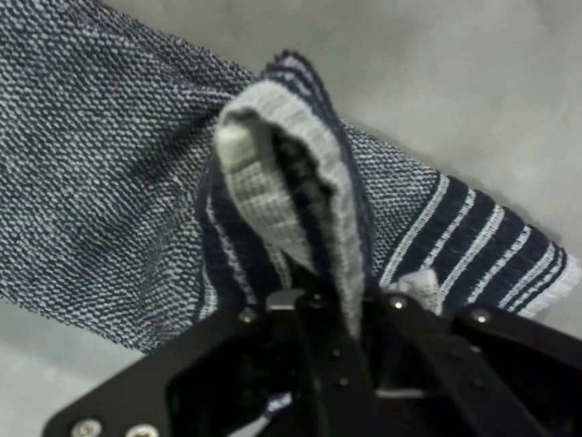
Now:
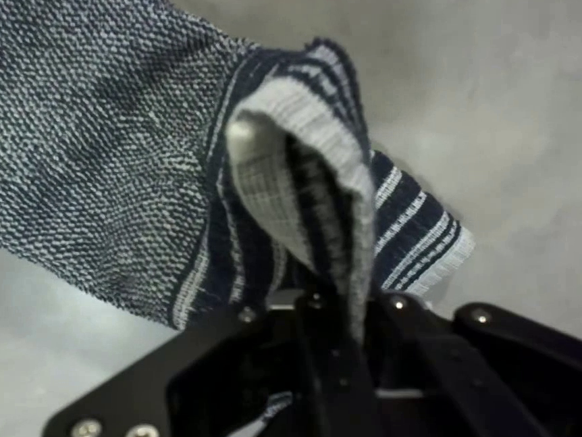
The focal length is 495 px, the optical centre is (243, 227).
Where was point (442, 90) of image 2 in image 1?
[534, 119]
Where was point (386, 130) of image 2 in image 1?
[482, 166]
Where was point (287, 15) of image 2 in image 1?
[376, 70]
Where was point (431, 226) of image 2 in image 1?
[537, 259]
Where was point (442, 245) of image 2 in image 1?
[550, 275]
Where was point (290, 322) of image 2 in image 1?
on the gripper
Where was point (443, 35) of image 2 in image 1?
[532, 65]
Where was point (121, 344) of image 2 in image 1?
hidden
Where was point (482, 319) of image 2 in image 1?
on the gripper
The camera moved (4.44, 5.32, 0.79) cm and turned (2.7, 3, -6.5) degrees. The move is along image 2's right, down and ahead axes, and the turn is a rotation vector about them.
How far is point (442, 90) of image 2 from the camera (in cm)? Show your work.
Match in image 1: (534, 119)
Lens distortion: small
Without the rotation = (534, 119) rotated by (-2.7, -3, 6.5) degrees = (507, 177)
Parallax in y = 177 - 90 = 87 px
Pixels from centre = 177 - 227 = -50 px
Depth = (focal length * move down - pixels from centre * move ahead) / parallax = (495 * 5.32 - (-50) * 0.79) / 87 = (2633.4 - (-39.5)) / 87 = 2672.9 / 87 = 30.7 cm
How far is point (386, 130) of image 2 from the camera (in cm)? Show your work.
Match in image 1: (482, 166)
Lens distortion: small
Without the rotation = (482, 166) rotated by (-2.7, -3, 6.5) degrees = (454, 216)
Parallax in y = 216 - 130 = 86 px
Pixels from centre = 216 - 227 = -11 px
Depth = (focal length * move down - pixels from centre * move ahead) / parallax = (495 * 5.32 - (-11) * 0.79) / 86 = (2633.4 - (-8.69)) / 86 = 2642.09 / 86 = 30.7 cm
